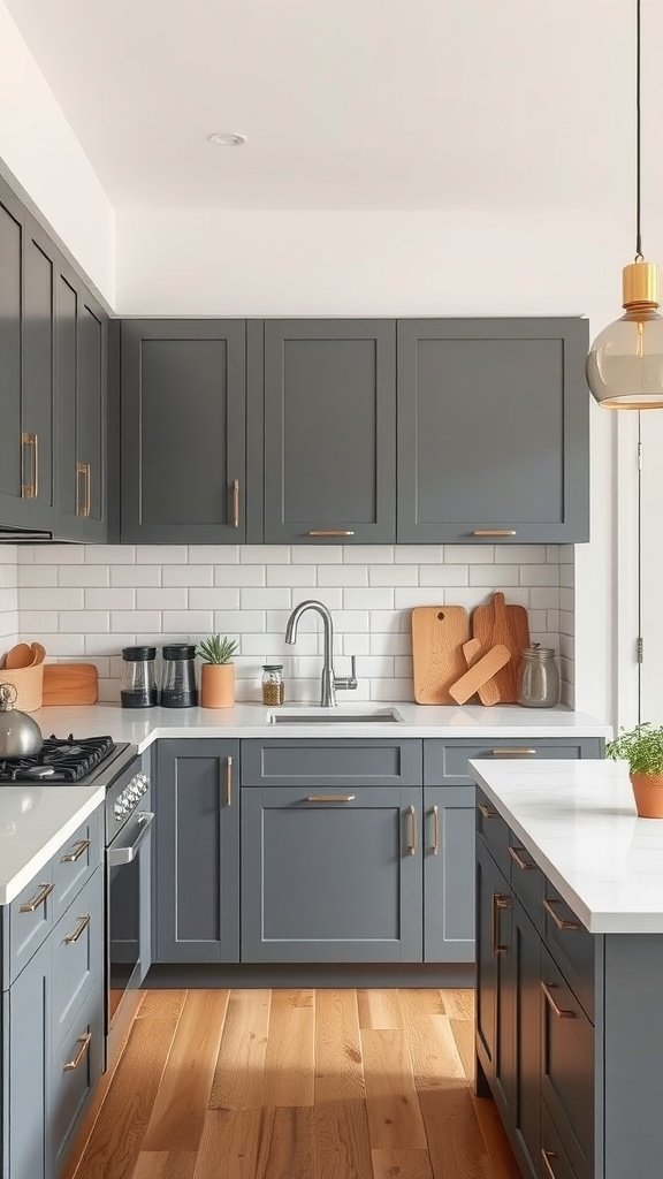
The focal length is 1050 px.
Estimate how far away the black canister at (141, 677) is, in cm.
414.1
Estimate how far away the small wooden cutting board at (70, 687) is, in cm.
426.2
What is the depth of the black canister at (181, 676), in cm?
413.7
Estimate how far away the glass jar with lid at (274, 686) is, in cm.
421.1
